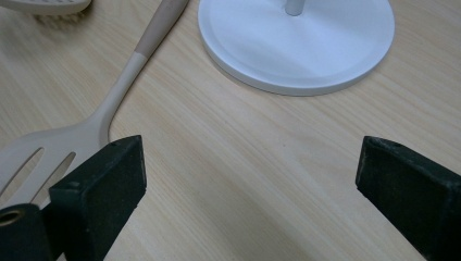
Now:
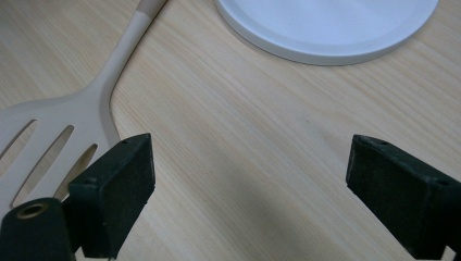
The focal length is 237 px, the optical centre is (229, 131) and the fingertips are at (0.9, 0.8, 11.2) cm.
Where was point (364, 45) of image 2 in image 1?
[332, 78]
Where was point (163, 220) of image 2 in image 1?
[154, 237]
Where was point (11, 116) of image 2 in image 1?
[20, 146]
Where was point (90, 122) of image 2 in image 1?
[90, 148]
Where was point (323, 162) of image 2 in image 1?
[299, 182]
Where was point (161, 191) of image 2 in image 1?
[152, 211]
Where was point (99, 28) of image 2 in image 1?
[102, 67]
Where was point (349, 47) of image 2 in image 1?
[319, 80]
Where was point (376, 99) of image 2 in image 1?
[345, 124]
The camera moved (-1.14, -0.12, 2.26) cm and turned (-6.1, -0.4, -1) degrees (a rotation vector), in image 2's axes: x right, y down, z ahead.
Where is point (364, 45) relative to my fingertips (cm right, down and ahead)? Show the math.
Same point in image 1: (332, 78)
Lens distortion: small
With the camera's turn undone = (332, 78) rotated by (6.1, 0.4, 1) degrees = (338, 52)
Shift in x = 338 − 364 = -26 px
Pixels from centre = 338 − 229 = 109 px
Depth = (focal length × move right − pixels from centre × move ahead) ÷ shift = (237 × (-1.14) − 109 × 2.26) ÷ (-26) = (-270.18 − 246.34) ÷ (-26) = -516.52 ÷ (-26) = 19.9 cm
Right of the camera ≈ 11.5 cm
Down from the camera ≈ -7.3 cm
Offset = (right, down, depth) − fingertips = (11.5, -7.3, 19.9) − (0.9, 0.8, 11.2) = (10.6, -8.1, 8.7) cm
Between the fingers? no
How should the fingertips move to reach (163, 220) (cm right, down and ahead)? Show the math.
Same point in image 1: (154, 237)
Lens distortion: small
With the camera's turn undone = (154, 237) rotated by (6.1, 0.4, 1) degrees = (157, 207)
Shift in y = 207 − 220 = -13 px
Pixels from centre = 207 − 131 = 76 px
Depth = (focal length × move down − pixels from centre × move ahead) ÷ shift = (237 × (-0.12) − 76 × 2.26) ÷ (-13) = (-28.44 − 171.76) ÷ (-13) = -200.2 ÷ (-13) = 15.4 cm
Right of the camera = (x − centre x) × depth ÷ focal length = (163 − 229) × 15.4 ÷ 237 = -4.3 cm
Down from the camera = (y − centre y) × depth ÷ focal length = (220 − 131) × 15.4 ÷ 237 = 5.8 cm
Offset = (right, down, depth) − fingertips = (-4.3, 5.8, 15.4) − (0.9, 0.8, 11.2) = (-5.2, 5.0, 4.2) cm
Between the fingers? no
